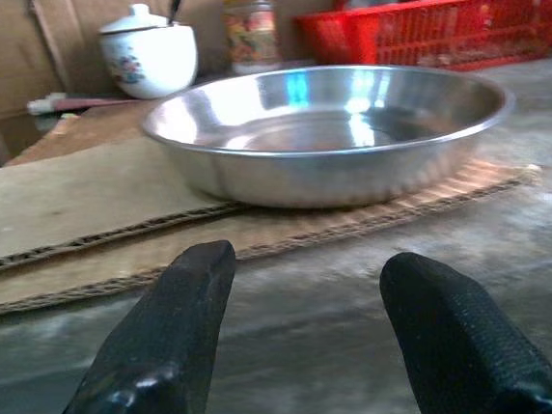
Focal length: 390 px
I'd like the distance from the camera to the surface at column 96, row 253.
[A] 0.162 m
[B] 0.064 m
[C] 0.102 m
A
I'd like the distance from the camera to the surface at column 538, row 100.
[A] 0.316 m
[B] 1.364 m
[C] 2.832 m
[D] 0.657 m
A
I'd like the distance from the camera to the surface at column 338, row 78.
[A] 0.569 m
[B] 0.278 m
B
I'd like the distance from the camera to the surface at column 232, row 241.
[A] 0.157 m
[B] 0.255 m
A
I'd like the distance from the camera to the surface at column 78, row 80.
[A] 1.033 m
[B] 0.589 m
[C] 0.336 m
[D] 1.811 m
B
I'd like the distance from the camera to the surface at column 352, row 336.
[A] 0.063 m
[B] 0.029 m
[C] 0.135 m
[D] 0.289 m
C
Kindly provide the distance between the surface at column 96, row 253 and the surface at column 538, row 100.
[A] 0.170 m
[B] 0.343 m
B
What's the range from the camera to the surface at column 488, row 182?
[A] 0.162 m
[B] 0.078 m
A
